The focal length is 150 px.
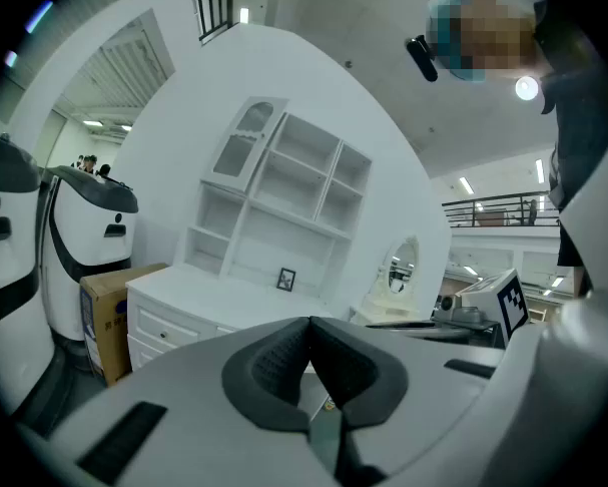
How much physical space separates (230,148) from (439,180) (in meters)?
5.66

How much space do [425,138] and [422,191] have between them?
4.27 metres

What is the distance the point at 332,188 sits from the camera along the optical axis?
1.12m

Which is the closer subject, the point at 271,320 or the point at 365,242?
the point at 271,320

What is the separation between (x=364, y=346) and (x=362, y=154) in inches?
52.60

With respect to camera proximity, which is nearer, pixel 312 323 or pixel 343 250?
pixel 312 323

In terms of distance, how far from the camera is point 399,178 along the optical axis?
4.879 feet

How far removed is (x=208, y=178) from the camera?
76.9 cm

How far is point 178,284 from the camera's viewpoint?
23.44 inches

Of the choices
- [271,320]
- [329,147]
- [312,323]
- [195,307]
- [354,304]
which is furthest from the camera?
[354,304]

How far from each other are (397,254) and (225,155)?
1858mm

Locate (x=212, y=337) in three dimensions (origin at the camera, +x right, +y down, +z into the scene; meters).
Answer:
(-0.346, 0.352, 0.471)

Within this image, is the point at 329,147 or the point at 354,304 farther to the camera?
the point at 354,304

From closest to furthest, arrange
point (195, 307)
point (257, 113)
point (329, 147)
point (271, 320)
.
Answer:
1. point (195, 307)
2. point (271, 320)
3. point (257, 113)
4. point (329, 147)

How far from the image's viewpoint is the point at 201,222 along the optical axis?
0.95 m

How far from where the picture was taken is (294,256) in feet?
3.96

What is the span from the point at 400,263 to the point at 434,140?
5226 millimetres

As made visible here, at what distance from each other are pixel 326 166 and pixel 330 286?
94.0 centimetres

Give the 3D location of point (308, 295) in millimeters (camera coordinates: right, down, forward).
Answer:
(32, 431, 1221)

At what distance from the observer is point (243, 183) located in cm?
80.6

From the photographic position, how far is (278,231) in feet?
3.84

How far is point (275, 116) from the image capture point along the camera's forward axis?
2.544 ft

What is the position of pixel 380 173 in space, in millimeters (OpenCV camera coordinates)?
(797, -737, 1403)
